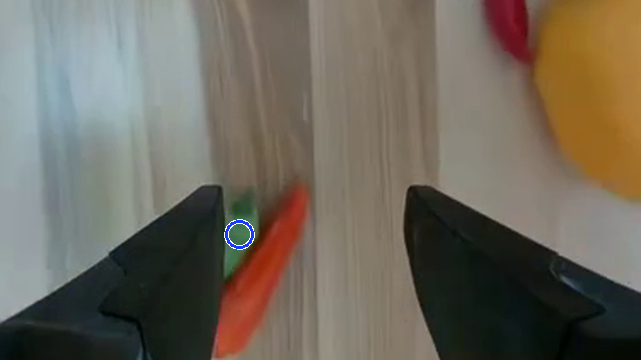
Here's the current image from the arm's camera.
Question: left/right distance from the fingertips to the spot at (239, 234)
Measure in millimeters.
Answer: left: 18

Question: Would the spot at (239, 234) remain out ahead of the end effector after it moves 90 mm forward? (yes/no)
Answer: no

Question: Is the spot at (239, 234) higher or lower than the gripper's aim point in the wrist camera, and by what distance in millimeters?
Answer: down: 36

